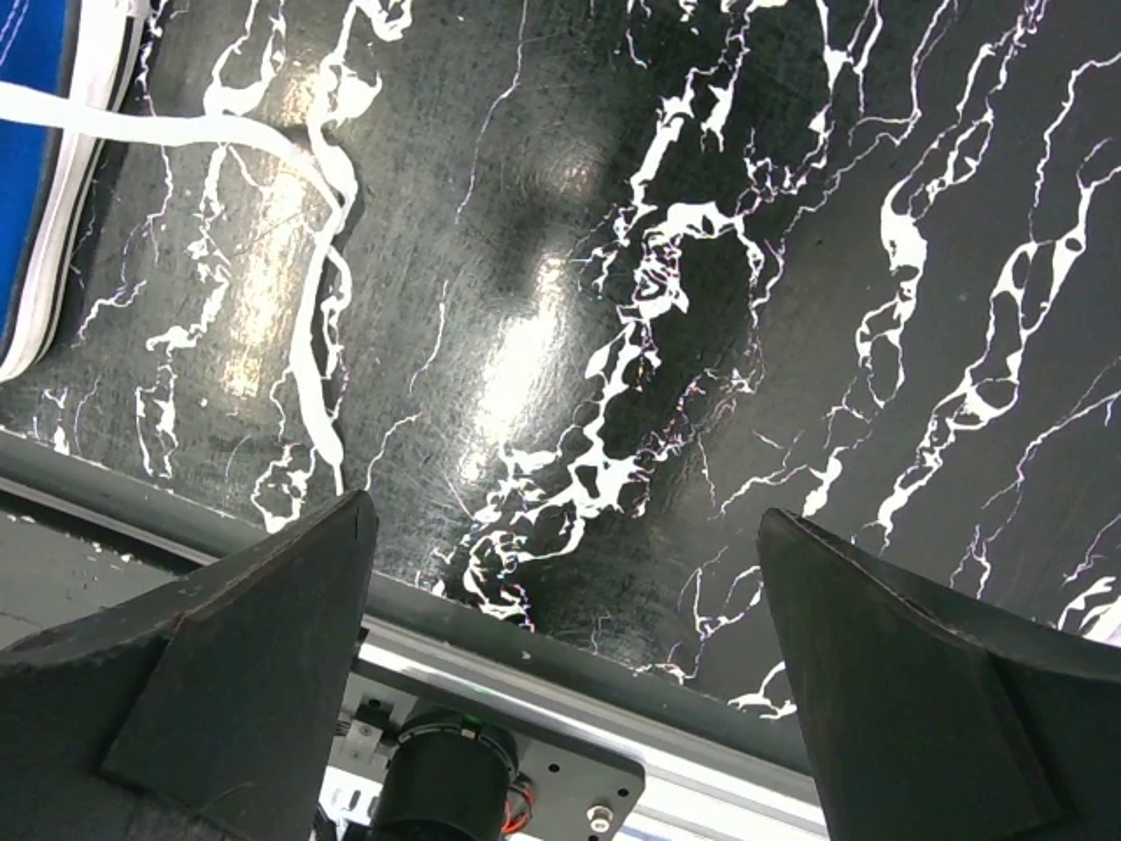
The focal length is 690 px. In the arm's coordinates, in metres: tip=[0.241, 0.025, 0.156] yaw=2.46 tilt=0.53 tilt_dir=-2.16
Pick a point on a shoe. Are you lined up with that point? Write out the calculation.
Shoe: at (63, 48)
Spot straight below the gripper: (582, 354)
Gap right in the picture ≈ -0.175 m
Gap up in the picture ≈ 0.113 m
Picture right, in the arm's axes = (cos(yaw), sin(yaw)) = (cos(2.46), sin(2.46)) = (-0.777, 0.630)
Picture up, in the arm's axes = (-sin(yaw), cos(yaw)) = (-0.630, -0.777)
Move = gap right × picture right + gap up × picture up = -0.175 × (-0.777, 0.630) + 0.113 × (-0.630, -0.777) = (0.065, -0.198) m
Target = tip + move = (0.241, 0.025) + (0.065, -0.198) = (0.306, -0.173) m
Length of the move = √(0.065² + (-0.198)²) = 0.208 m
Lined up (within 0.02 m)? 0.208 ≥ 0.02, so no
